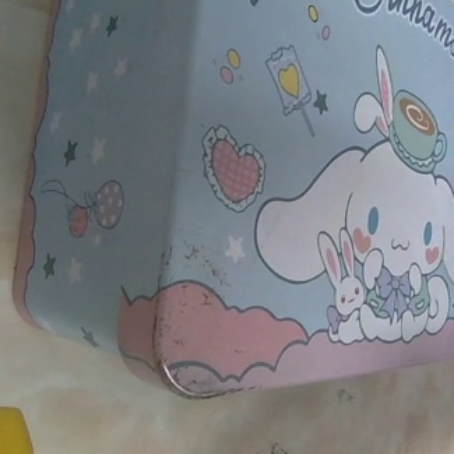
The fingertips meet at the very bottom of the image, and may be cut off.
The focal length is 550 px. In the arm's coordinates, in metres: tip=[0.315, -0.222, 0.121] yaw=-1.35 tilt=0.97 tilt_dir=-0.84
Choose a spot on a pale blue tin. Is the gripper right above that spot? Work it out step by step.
Pale blue tin: at (267, 151)
Where the gripper would land: (182, 400)
Offset right in the image ≈ 0.023 m
Offset up in the image ≈ 0.053 m
Image right, in the arm's axes = (cos(yaw), sin(yaw)) = (cos(-1.35), sin(-1.35)) = (0.219, -0.976)
Image up, in the arm's axes = (-sin(yaw), cos(yaw)) = (0.976, 0.219)
Move = offset right × image right + offset up × image up = 0.023 × (0.219, -0.976) + 0.053 × (0.976, 0.219) = (0.057, -0.011) m
New position = tip + move = (0.315, -0.222) + (0.057, -0.011) = (0.372, -0.233) m
Distance to move = √(0.057² + (-0.011)²) = 0.058 m
Lined up (within 0.02 m)? 0.058 ≥ 0.02, so no
